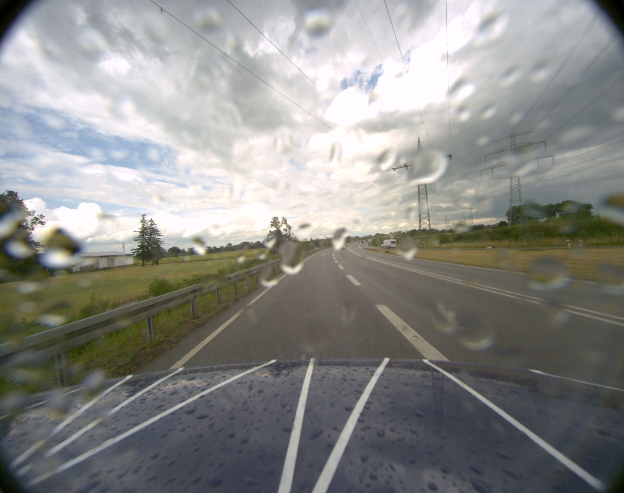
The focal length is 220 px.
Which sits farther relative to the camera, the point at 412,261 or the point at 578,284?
the point at 412,261

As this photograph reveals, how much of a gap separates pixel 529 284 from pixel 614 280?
406cm

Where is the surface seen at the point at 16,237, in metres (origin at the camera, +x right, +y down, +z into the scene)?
(-79.40, -3.15, 58.60)

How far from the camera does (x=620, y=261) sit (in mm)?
13618

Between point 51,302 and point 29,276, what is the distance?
65.2 meters

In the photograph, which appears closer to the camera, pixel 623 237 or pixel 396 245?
pixel 623 237

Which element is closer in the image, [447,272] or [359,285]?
[359,285]

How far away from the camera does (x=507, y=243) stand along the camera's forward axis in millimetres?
41604

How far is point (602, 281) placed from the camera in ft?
28.4

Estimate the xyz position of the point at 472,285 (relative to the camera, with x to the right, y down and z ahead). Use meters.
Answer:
(6.07, 1.41, 8.36)

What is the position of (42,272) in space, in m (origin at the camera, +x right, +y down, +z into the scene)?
(-83.19, 7.26, 67.45)

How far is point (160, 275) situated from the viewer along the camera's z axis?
129ft

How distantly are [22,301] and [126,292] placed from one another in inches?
449

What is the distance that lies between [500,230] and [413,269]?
154 feet

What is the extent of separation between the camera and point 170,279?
2964 centimetres

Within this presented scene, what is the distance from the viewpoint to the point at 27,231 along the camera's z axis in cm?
6013

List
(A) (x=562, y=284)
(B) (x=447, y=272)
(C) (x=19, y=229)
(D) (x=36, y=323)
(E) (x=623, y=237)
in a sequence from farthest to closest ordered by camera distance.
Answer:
(C) (x=19, y=229), (E) (x=623, y=237), (D) (x=36, y=323), (B) (x=447, y=272), (A) (x=562, y=284)

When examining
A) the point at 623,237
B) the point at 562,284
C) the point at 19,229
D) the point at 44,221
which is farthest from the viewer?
the point at 44,221

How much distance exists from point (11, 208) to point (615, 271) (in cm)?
10668

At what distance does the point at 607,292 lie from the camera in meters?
6.73

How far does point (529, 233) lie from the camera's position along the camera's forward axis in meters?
42.4

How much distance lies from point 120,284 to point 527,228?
229 feet

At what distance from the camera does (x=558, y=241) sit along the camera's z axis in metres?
37.2
